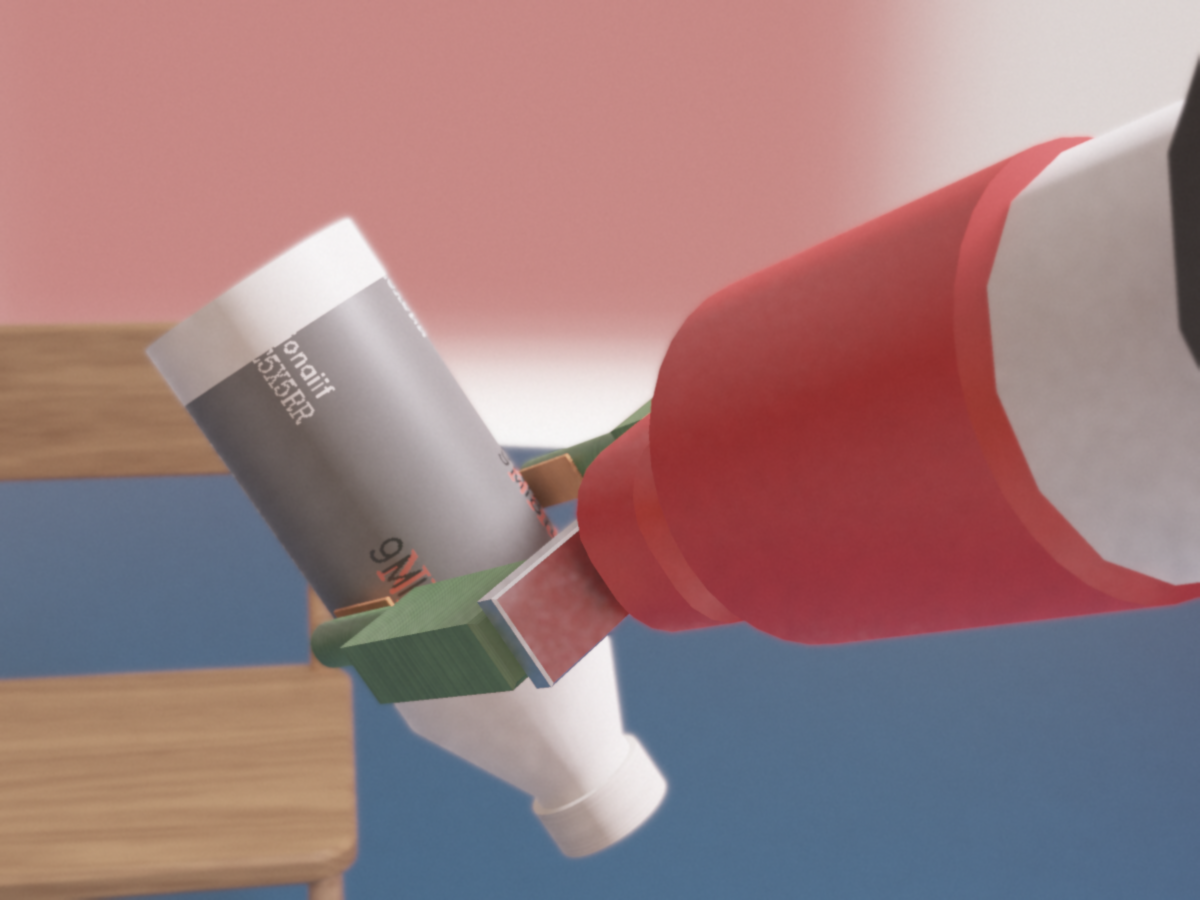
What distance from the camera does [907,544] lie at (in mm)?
196

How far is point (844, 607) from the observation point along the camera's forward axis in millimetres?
217

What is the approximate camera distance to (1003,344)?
0.578 ft

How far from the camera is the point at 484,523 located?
341mm

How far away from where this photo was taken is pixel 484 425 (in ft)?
1.170

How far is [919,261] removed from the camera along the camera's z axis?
0.188 meters

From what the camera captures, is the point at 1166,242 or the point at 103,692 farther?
the point at 103,692

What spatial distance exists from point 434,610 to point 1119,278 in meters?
0.149

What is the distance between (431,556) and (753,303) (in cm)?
13.6

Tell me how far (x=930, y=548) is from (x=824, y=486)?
0.016 m

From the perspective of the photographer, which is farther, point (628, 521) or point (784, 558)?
point (628, 521)

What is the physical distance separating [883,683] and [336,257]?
8.470 feet

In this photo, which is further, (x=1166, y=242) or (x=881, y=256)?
(x=881, y=256)

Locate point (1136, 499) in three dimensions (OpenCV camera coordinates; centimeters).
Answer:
(5.9, 0.5, 17.0)

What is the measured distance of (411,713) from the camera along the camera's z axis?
13.90 inches

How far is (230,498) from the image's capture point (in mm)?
3809

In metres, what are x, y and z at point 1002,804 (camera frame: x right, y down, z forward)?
(0.623, 0.548, 2.380)

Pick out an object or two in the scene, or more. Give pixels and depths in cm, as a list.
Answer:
- bottle (397, 504): 33.4 cm
